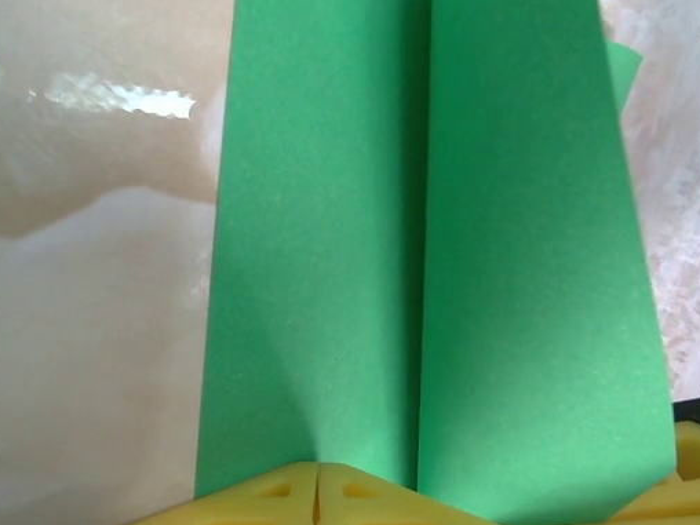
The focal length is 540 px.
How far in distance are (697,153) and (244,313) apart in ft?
0.666

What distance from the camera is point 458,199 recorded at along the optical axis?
79mm

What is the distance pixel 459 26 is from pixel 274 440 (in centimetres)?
6.2

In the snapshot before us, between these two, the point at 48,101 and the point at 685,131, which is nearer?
the point at 48,101

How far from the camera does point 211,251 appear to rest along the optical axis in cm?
6.3

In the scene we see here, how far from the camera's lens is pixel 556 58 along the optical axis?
0.072 m

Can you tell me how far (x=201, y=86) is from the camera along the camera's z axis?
55mm

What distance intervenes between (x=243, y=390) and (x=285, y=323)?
11 millimetres

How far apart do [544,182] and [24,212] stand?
0.062m

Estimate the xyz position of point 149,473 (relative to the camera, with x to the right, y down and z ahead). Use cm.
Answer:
(-2.6, 2.7, 6.6)

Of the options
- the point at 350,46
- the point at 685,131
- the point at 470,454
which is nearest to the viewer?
the point at 350,46

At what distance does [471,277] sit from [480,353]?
0.46 inches

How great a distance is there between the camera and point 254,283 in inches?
2.65

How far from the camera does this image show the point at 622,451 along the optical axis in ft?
0.290

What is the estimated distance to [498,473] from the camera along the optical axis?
0.088 meters

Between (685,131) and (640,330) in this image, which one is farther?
(685,131)

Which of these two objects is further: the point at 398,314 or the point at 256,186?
the point at 398,314

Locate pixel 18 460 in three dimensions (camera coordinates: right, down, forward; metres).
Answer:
(-0.034, 0.021, 0.053)

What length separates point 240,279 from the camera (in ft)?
0.216

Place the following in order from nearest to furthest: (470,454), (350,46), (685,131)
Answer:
(350,46) → (470,454) → (685,131)

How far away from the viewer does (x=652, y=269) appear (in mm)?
217

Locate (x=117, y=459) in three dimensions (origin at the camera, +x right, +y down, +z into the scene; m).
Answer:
(-0.028, 0.024, 0.062)
